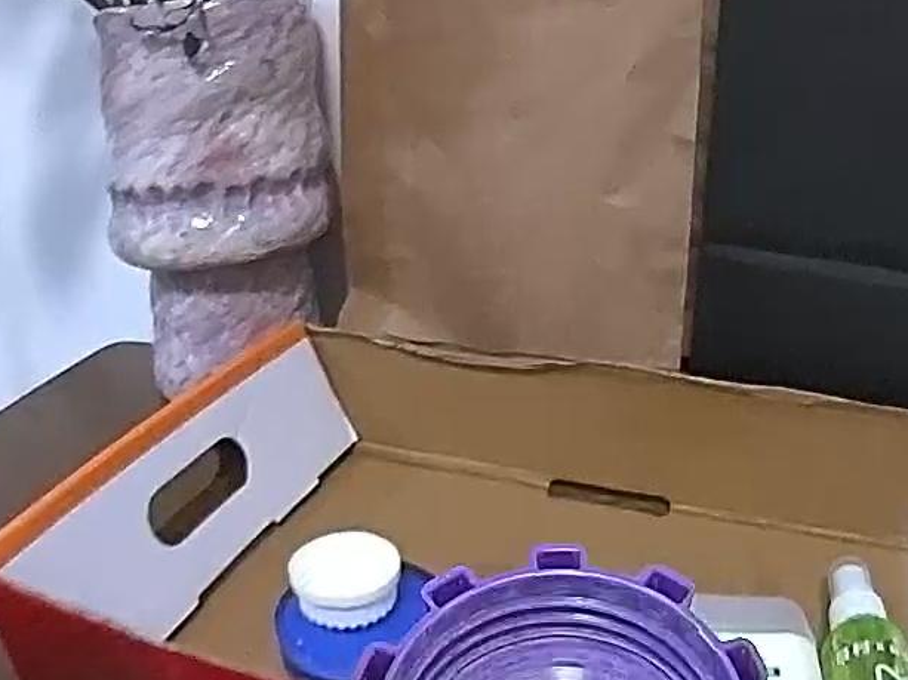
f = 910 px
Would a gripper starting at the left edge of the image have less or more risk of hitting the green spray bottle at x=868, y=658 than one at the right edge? less
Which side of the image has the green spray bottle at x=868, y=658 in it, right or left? right
